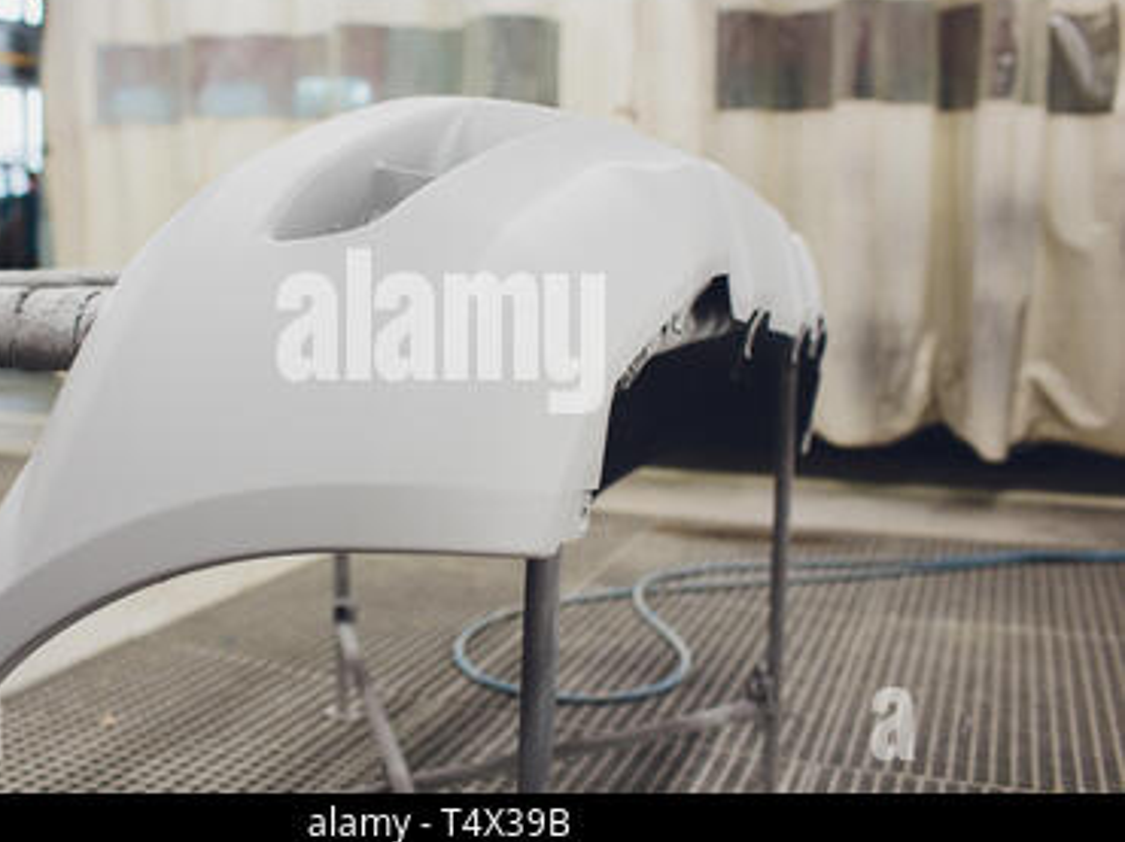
Ranking pixel column 484, row 244 and the metal tube @ column 779, row 560 by distance from the camera, which comes out farther? Tell me briefly.
The metal tube @ column 779, row 560 lies farther out.
What's the distance between pixel column 408, row 259 and the metal tube @ column 779, row 560? Tell me briefly.
roughly 1.38 m
Pixel column 354, row 281 to pixel column 484, row 244, how far? Tell me briefly.
Looks like 0.13 m.
camera to pixel column 302, row 451 distance pls
Tell me briefly.
That's 1.63 m.
Where along the depth axis is pixel column 354, row 281, counting from the camera? Tell me briefly.
Roughly 1.67 m from the viewpoint.
Camera-to-pixel column 408, row 259 range? Tell me briefly.
It's about 1.67 m away.
